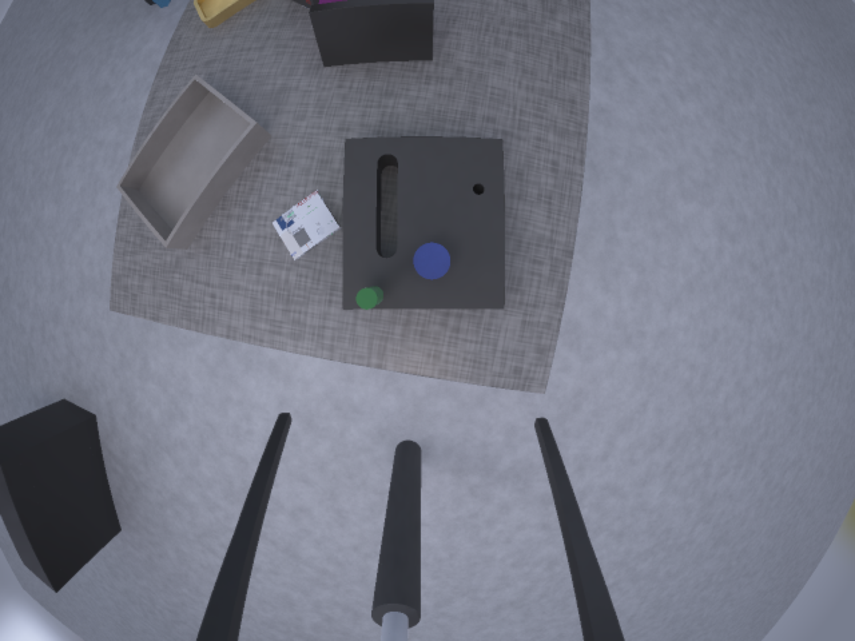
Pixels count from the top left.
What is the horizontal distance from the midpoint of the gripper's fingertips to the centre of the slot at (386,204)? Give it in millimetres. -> 141
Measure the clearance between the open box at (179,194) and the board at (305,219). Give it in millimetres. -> 91
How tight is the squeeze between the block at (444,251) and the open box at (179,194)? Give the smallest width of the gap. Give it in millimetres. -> 119
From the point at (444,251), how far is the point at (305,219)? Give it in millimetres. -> 187
